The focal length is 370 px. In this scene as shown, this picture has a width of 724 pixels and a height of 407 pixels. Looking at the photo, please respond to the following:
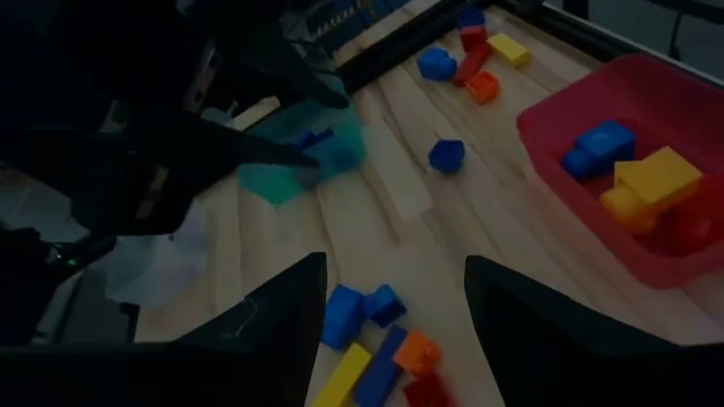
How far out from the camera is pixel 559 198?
354mm

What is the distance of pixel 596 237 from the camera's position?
0.316 metres

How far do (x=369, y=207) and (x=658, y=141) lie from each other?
30.3 centimetres

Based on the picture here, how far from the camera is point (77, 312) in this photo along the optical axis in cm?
228.5

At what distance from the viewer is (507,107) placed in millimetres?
452

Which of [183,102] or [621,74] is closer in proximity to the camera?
[183,102]

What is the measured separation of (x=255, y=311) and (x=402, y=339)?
0.284 m

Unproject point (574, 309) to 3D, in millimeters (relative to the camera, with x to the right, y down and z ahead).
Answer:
(41, 20, 70)

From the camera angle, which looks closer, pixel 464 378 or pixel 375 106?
pixel 464 378

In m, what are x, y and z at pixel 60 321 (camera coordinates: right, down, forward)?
(-1.943, 0.743, 2.315)

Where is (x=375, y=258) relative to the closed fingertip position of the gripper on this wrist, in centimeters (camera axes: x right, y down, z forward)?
(0.1, 4.1, 30.5)

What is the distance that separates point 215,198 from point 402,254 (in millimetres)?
397

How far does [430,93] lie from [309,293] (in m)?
0.503

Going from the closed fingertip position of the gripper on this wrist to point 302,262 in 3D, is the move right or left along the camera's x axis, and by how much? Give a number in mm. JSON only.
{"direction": "left", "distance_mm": 27}

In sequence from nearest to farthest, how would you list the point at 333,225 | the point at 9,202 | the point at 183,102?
the point at 183,102
the point at 333,225
the point at 9,202

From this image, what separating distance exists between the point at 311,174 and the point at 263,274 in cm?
15.1

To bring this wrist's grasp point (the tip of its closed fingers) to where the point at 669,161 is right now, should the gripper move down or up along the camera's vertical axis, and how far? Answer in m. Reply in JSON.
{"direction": "up", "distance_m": 0.050}

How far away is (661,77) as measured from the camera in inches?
12.43

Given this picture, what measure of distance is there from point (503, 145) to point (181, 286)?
0.484 m

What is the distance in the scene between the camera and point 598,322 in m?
0.065

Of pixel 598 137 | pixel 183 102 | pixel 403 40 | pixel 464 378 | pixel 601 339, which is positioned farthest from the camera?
pixel 403 40

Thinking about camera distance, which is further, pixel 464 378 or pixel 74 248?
pixel 74 248

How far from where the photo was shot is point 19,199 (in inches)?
138.43

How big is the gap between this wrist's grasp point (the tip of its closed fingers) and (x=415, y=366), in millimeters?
222

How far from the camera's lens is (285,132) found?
23.87 inches

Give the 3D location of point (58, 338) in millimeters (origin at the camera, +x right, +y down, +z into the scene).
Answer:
(-1871, 814, 2214)

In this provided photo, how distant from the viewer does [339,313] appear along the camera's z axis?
357 millimetres
